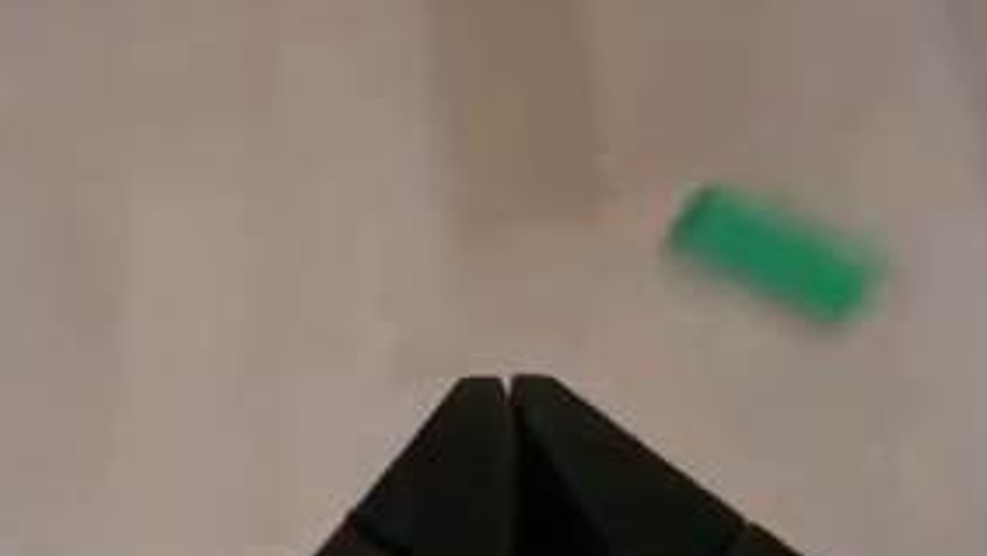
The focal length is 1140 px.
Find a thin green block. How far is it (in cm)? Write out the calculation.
Location: (782, 253)
Edge pixels: (682, 206), (866, 293)
Apparent size = sqrt((866 - 682)^2 + (293 - 206)^2) = 204 px
Real size ≈ 5.1 cm
Depth = focal length * real size / apparent size = 1140 * 5.1 / 204 = 28.5 cm
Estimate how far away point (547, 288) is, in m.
0.305
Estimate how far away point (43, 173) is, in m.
0.346
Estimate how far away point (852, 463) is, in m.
0.274
